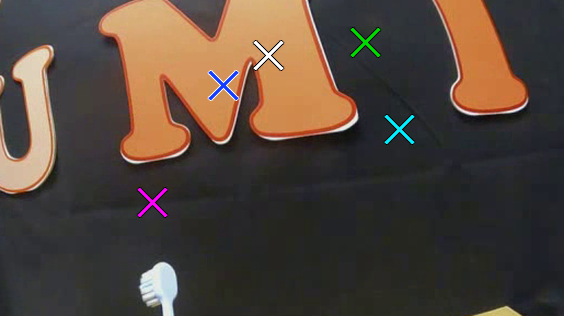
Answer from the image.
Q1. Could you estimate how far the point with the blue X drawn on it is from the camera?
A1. About 47.8 cm.

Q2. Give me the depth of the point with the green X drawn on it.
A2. About 46.2 cm.

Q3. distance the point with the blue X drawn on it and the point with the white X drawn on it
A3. About 8.1 cm.

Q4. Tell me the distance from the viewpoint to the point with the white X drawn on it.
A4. About 47.3 cm.

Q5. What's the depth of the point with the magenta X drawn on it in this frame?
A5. About 48.8 cm.

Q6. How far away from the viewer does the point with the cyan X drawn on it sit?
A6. About 45.7 cm.

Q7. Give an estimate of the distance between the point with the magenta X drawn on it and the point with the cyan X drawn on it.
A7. About 37.3 cm.

